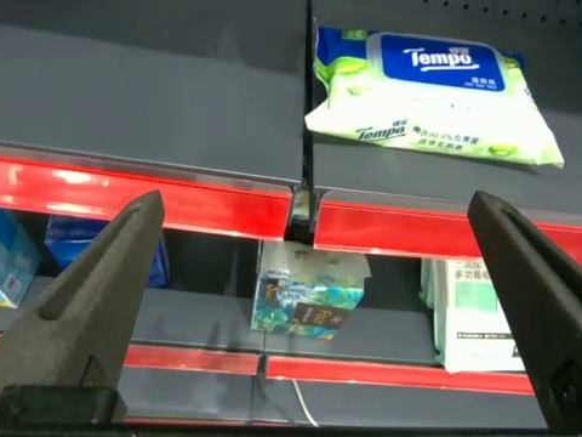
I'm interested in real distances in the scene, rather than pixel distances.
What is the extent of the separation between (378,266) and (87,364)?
2.175 ft

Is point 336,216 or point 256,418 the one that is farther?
point 256,418

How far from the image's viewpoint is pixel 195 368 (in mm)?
600

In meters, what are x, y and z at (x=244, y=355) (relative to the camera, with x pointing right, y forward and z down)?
(-0.070, 0.594, 0.204)

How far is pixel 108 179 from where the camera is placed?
27.5cm

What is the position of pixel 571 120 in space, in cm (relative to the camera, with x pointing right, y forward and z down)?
(26.2, 37.7, -9.1)

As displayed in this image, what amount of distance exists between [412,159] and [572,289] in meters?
0.243

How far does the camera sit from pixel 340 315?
1.775 ft

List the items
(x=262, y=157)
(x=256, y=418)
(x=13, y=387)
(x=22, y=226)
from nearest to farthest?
(x=13, y=387) → (x=262, y=157) → (x=22, y=226) → (x=256, y=418)

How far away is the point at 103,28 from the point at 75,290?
1.164 feet

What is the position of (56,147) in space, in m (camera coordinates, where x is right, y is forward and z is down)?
(-0.163, 0.272, -0.049)

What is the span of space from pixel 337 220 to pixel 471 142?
11.9 centimetres

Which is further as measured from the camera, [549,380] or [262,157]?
[262,157]

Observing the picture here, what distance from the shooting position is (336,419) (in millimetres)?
872

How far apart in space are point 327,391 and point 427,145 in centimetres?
72.3

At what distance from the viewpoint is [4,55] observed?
31.8 centimetres

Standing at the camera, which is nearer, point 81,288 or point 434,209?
point 81,288

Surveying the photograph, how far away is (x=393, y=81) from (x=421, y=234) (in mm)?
118

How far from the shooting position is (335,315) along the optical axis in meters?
0.542

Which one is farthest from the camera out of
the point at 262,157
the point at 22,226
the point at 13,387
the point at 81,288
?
the point at 22,226

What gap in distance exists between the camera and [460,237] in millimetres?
313

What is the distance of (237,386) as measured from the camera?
2.894ft

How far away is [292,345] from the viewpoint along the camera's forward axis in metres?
0.611
